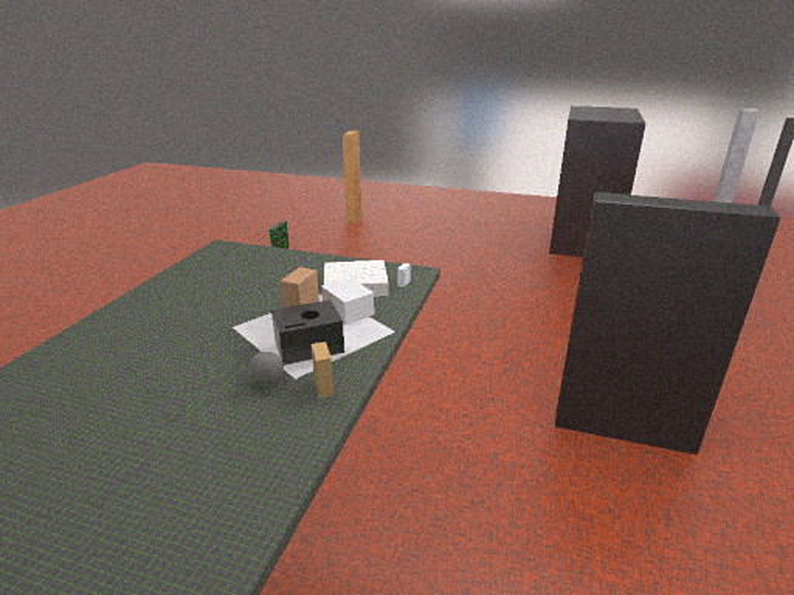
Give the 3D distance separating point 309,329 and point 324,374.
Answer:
about 13.3 centimeters
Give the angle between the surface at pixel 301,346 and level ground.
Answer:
about 90°
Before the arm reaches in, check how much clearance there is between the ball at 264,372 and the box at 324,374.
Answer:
about 5.8 centimeters
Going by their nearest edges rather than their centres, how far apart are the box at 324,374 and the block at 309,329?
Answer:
about 7.3 centimeters
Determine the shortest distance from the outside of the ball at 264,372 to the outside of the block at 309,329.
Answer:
about 2.5 centimeters
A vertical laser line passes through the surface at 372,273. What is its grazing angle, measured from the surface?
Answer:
about 90°
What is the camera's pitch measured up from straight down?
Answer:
about 62°
